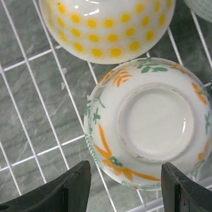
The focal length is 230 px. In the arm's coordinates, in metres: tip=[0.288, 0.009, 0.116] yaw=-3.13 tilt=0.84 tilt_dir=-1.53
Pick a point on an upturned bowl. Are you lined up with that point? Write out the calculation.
Upturned bowl: pixel (149, 120)
Where the gripper would land if lowered straight down: (130, 161)
Gap right in the image ≈ 0.013 m
Gap up in the image ≈ 0.030 m
Image right, in the arm's axes = (cos(yaw), sin(yaw)) = (cos(-3.13), sin(-3.13)) = (-1.000, -0.012)
Image up, in the arm's axes = (-sin(yaw), cos(yaw)) = (0.012, -1.000)
Move = gap right × image right + gap up × image up = 0.013 × (-1.000, -0.012) + 0.030 × (0.012, -1.000) = (-0.013, -0.030) m
Target = tip + move = (0.288, 0.009) + (-0.013, -0.030) = (0.275, -0.021) m
Distance to move = √((-0.013)² + (-0.030)²) = 0.033 m
Lined up (within 0.02 m)? 0.033 ≥ 0.02, so no
